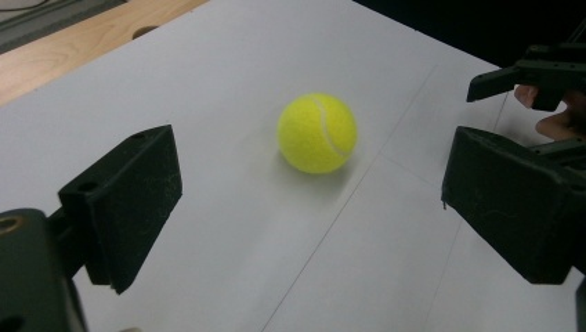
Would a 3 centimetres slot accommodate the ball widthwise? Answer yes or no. no
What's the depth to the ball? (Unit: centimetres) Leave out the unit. 22.4
